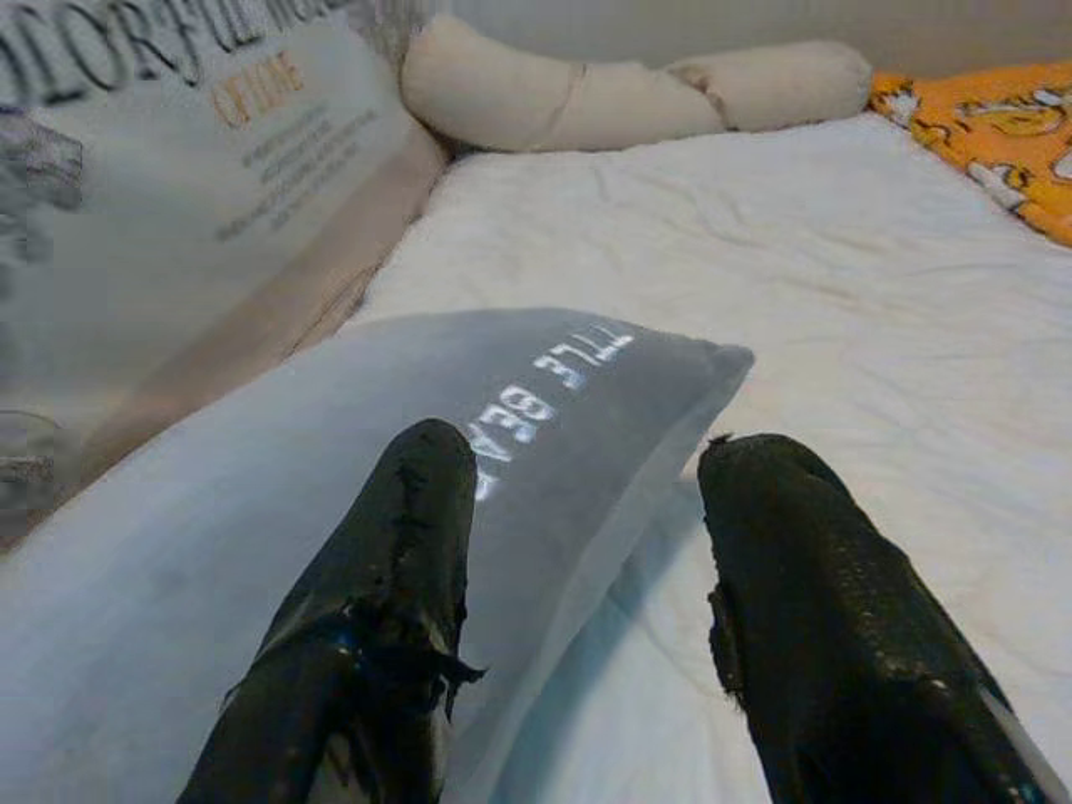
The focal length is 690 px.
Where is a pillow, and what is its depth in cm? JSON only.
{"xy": [806, 82], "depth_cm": 102.3}
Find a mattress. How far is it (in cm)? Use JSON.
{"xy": [901, 310], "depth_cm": 59.9}
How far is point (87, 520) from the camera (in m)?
0.255
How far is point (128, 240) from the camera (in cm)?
48.9
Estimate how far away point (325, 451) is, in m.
0.266
